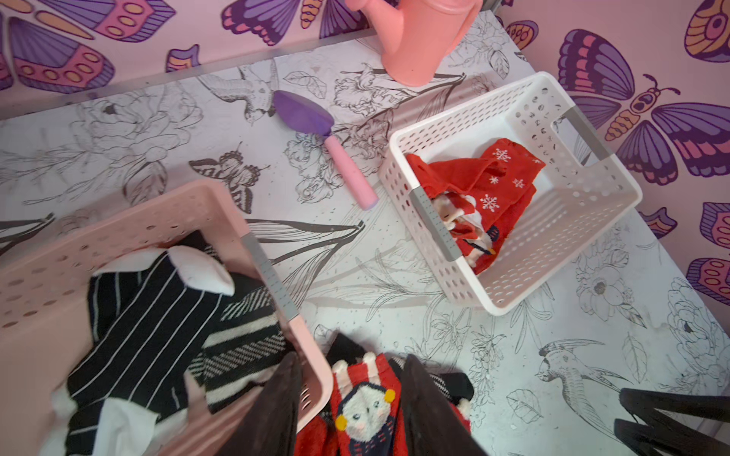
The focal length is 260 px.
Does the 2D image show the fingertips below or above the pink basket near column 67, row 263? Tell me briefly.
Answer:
In the 2D image, the fingertips are below the pink basket near column 67, row 263.
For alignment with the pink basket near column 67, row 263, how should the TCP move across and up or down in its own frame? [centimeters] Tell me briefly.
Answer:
Move 23.6cm left and 3.5cm down.
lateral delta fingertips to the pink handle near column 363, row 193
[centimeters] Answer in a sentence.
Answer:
Measured sideways from the fingers, the position of the pink handle near column 363, row 193 is 1.4cm right.
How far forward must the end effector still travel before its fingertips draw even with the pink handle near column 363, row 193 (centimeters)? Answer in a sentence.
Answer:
The remaining forward travel before the fingers are even with the pink handle near column 363, row 193 is 24.4cm.
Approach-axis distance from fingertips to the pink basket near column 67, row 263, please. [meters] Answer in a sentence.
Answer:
The axial distance from the jaws to the pink basket near column 67, row 263 is 0.113m.
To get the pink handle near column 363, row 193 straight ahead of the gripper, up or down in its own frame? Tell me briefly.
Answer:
Move the gripper down.
